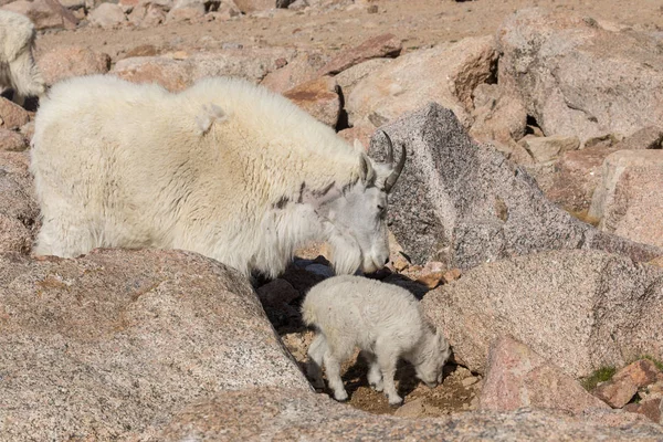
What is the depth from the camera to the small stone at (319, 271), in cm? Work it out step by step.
Edges: (306, 266), (333, 274)
Real size across the view: about 27.3 cm
Size in the image = sqrt((333 - 306)^2 + (274 - 266)^2) = 28 px
Focal length: about 990 px
Depth = focal length * real size / size in the image = 990 * 27.3 / 28 = 965.2 cm
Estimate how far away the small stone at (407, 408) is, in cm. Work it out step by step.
Edges: (394, 414), (424, 405)
Real size across the view: about 22.6 cm
Size in the image = sqrt((424 - 394)^2 + (414 - 405)^2) = 31 px
Depth = focal length * real size / size in the image = 990 * 22.6 / 31 = 721.7 cm
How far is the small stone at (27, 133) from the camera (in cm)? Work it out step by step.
Edges: (27, 122), (27, 143)
Real size across the view: about 31.1 cm
Size in the image = 143 - 122 = 21 px
Depth = focal length * real size / size in the image = 990 * 31.1 / 21 = 1466.1 cm
